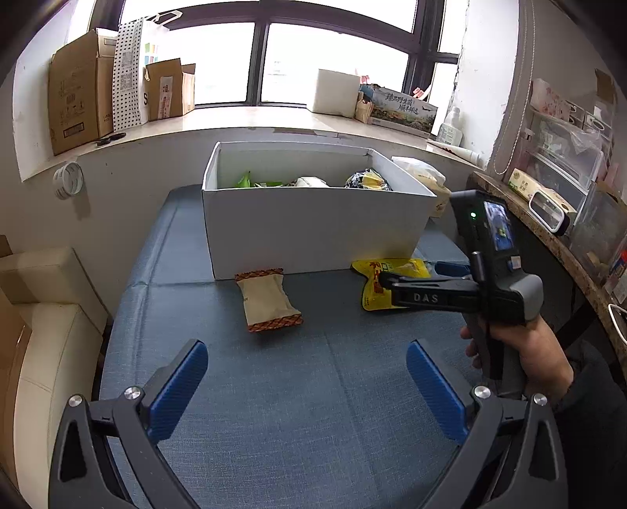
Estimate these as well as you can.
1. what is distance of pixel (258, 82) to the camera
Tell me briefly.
Approximately 740 millimeters.
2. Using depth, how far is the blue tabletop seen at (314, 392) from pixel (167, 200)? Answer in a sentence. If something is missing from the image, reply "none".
My estimate is 452 millimeters.
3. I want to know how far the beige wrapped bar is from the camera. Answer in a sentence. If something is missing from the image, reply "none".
The depth is 250 millimeters.
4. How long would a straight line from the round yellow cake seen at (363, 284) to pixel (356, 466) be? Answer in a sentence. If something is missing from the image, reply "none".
none
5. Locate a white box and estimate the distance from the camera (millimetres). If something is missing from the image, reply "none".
(310, 227), 264 millimeters
